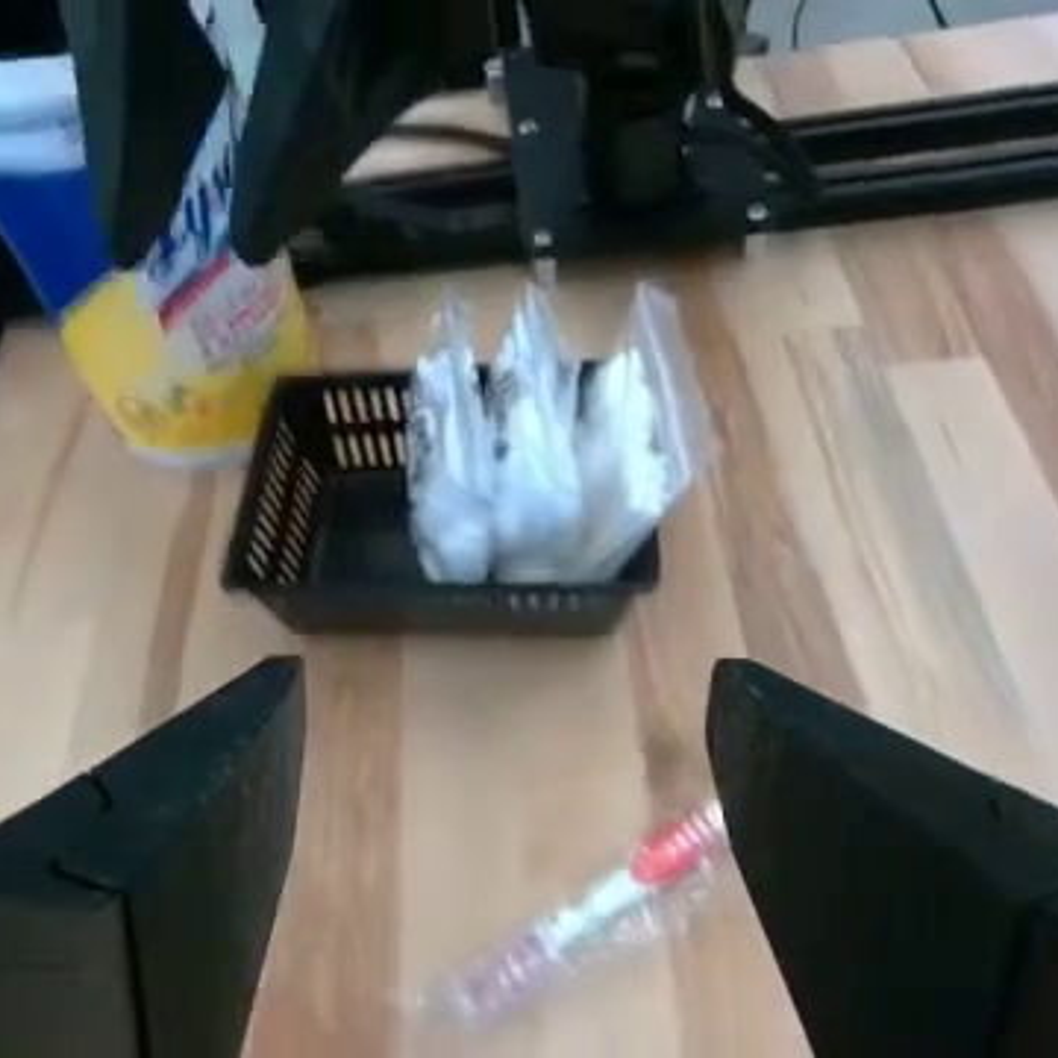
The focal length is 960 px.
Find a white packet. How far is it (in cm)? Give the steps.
Location: (448, 436)
Edges: (407, 440), (492, 440)
Size in the image = 492 - 407 = 85 px
True size ≈ 3.2 cm
Distance = focal length · true size / size in the image = 960 · 3.2 / 85 = 36.1 cm
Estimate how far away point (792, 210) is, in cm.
49.1
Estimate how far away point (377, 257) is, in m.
0.521
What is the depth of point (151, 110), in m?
0.189
